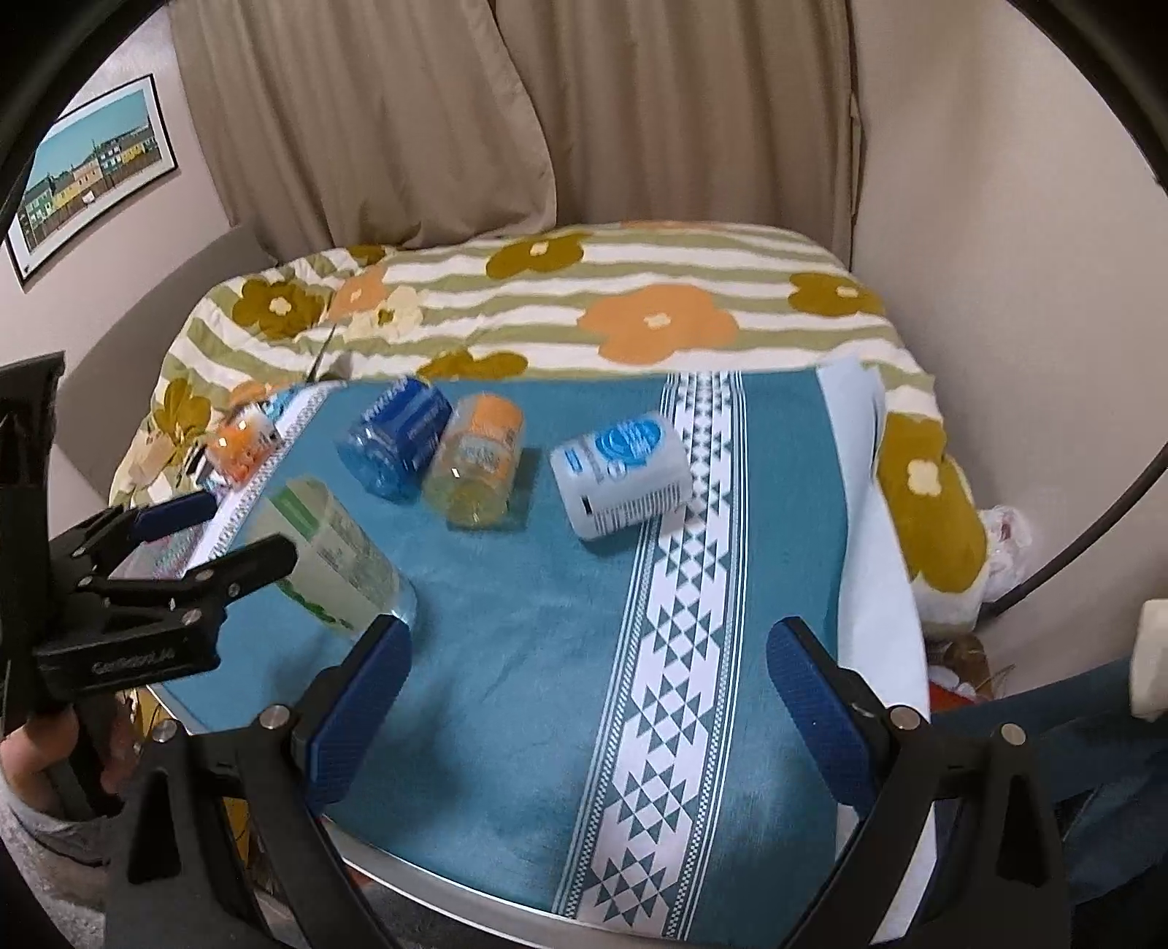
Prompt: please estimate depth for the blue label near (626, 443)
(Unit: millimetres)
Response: About 259 mm from the camera.

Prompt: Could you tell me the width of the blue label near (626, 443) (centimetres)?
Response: It's about 3.7 cm across.

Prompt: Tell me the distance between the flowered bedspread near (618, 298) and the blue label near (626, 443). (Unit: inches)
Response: It comes to 26.8 in.

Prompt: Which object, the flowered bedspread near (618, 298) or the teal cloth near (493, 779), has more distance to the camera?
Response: Probably the flowered bedspread.

